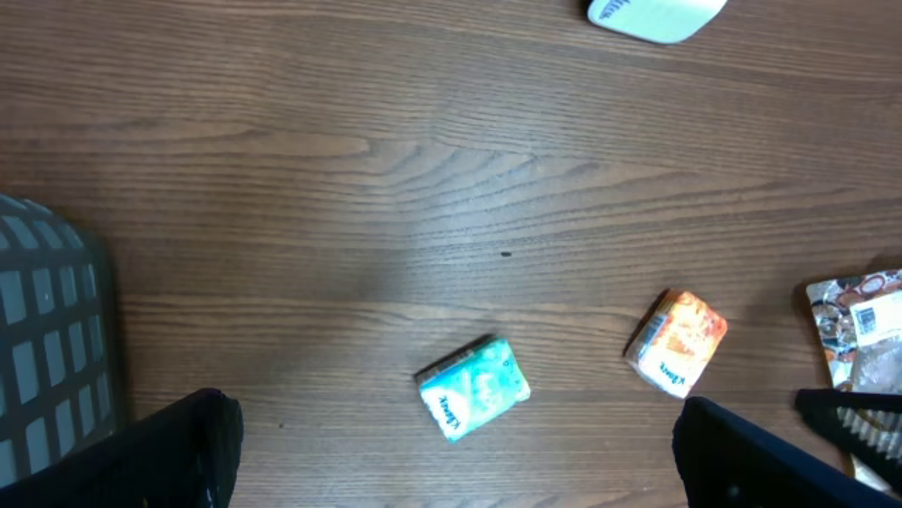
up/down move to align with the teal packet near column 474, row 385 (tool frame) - down 165 millimeters
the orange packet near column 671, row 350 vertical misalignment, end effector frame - down 158 millimeters
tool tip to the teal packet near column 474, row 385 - 255 millimeters
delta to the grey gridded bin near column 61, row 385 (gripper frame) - left 200 millimeters / down 89 millimeters / forward 107 millimeters
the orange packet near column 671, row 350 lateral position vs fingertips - right 175 millimeters
